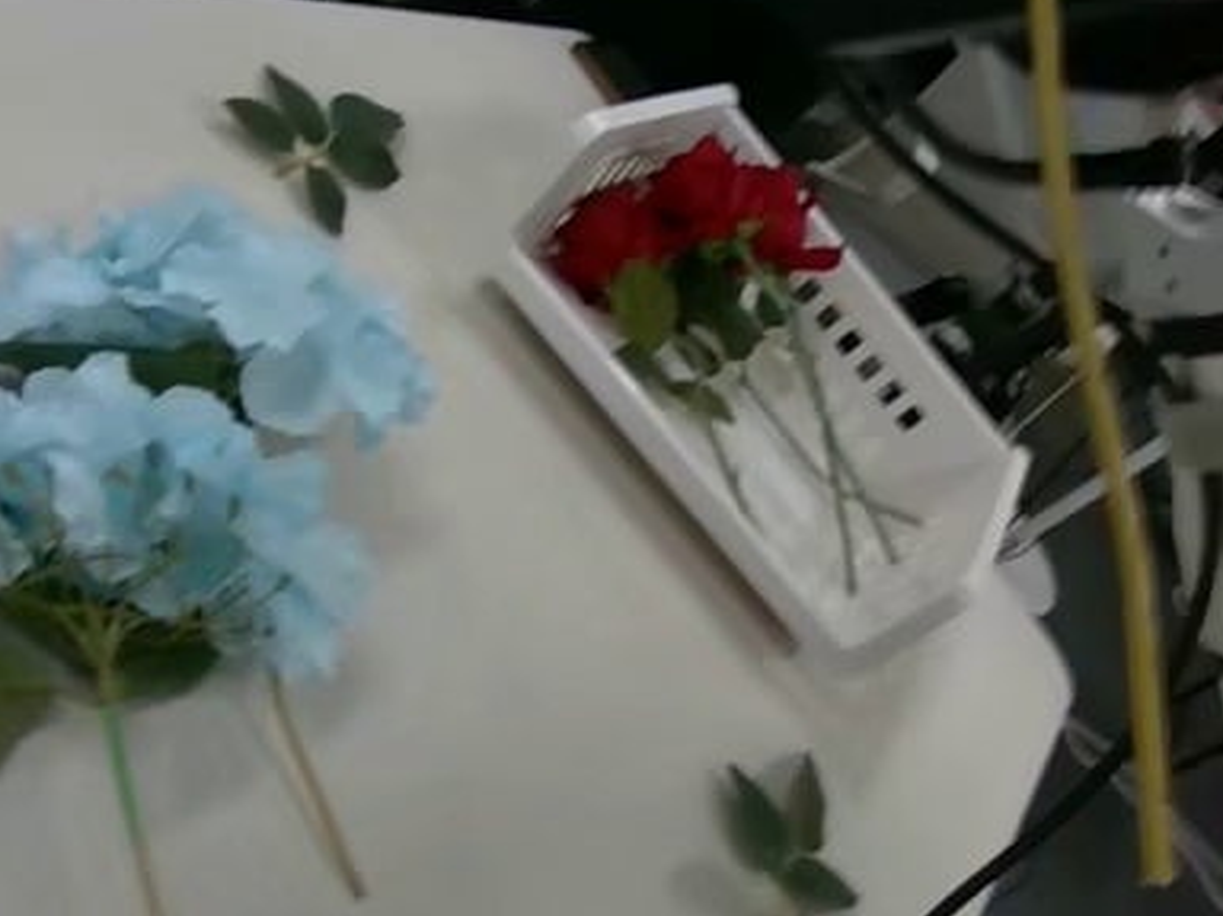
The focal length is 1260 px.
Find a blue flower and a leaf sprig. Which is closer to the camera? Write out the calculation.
Blue flower: at (295, 327), depth ≈ 46.1 cm
Leaf sprig: at (359, 142), depth ≈ 75.0 cm
Depths: 46.1 < 75.0
Closer to the camera: blue flower
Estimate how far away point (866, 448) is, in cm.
97.3
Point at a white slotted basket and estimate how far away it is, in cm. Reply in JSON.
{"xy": [889, 403], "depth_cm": 95.8}
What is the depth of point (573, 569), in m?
0.682
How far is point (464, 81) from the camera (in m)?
0.899
